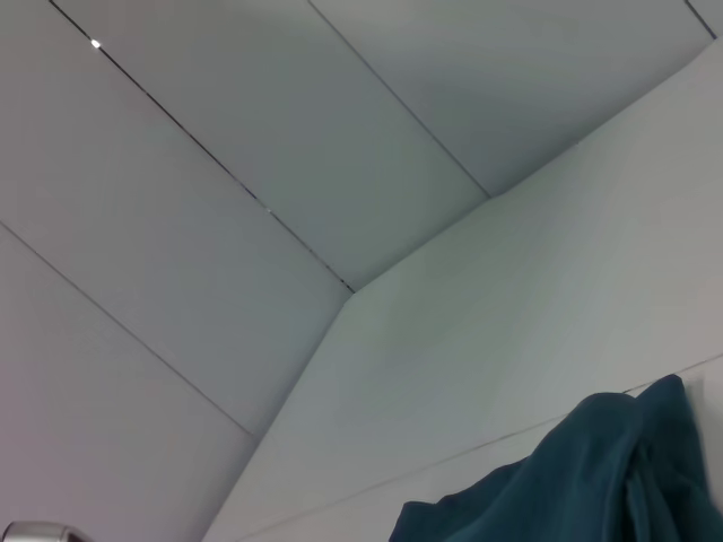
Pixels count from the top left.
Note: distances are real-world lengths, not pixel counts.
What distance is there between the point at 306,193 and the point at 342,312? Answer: 24 cm
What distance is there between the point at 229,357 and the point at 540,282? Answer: 60 cm
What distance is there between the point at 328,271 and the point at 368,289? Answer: 10 cm
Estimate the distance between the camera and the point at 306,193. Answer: 127 cm
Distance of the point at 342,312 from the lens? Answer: 133 cm
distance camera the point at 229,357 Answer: 115 cm
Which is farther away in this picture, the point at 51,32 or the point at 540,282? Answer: the point at 51,32
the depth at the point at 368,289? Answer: 132 cm
